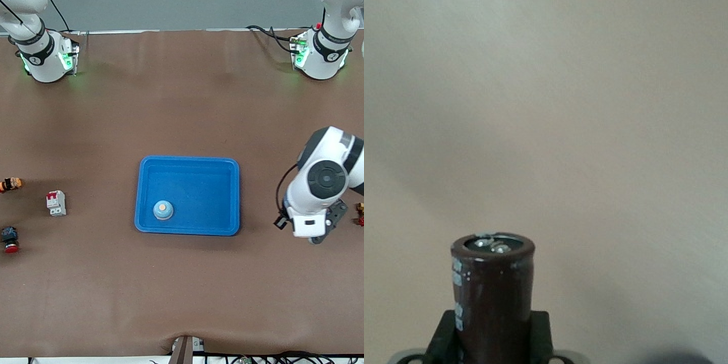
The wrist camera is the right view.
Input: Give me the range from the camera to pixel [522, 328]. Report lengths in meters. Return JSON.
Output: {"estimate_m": 0.133}
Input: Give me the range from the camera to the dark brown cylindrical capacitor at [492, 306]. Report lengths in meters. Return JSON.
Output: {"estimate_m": 0.126}
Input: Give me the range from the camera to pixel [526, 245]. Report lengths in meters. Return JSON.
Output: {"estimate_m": 0.137}
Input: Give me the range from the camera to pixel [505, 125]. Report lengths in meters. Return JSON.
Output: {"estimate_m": 0.279}
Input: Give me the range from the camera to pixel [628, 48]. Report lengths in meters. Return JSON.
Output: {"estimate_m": 0.269}
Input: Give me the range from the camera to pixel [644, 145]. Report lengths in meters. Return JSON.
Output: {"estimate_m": 0.274}
